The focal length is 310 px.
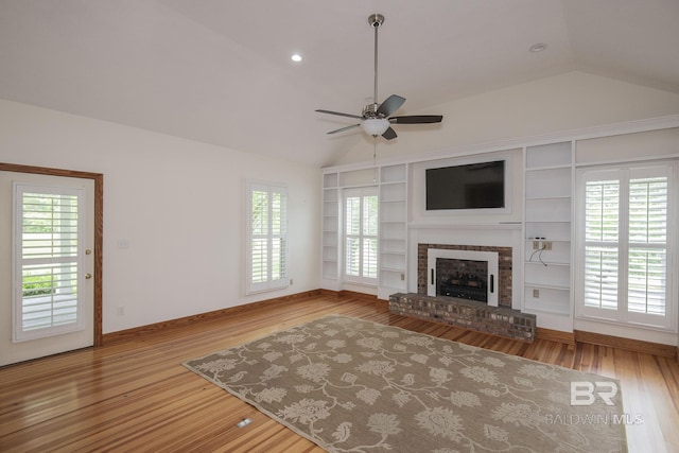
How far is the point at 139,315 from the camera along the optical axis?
14.4ft

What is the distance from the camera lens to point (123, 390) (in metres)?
2.93

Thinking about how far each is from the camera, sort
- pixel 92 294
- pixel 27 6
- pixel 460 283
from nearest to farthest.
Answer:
pixel 27 6 < pixel 92 294 < pixel 460 283

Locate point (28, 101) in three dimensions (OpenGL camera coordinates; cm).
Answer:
(-351, 141, -352)

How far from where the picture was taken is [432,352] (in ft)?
12.5

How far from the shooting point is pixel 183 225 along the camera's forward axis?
16.1 feet

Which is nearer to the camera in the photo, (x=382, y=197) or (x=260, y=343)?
(x=260, y=343)

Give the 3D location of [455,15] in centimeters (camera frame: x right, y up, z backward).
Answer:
(116, 211, -313)

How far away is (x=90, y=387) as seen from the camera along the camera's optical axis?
2.99m

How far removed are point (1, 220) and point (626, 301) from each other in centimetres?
734

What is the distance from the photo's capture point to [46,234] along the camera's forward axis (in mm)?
3639

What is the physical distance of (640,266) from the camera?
3.83 meters

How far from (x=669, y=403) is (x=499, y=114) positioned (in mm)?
4007

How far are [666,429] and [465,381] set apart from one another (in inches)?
57.6

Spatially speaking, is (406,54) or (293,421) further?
(406,54)

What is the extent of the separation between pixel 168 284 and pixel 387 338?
132 inches

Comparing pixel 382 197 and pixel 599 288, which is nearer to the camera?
pixel 599 288

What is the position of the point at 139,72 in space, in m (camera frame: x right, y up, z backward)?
(-2.33, 1.79, -3.64)

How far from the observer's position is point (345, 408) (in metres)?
2.65

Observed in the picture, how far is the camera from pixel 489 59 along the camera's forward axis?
13.0ft

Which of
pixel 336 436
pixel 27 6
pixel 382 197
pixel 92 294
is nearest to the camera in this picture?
pixel 336 436

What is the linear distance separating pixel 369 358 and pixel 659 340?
351 centimetres

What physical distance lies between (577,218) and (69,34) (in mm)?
6213
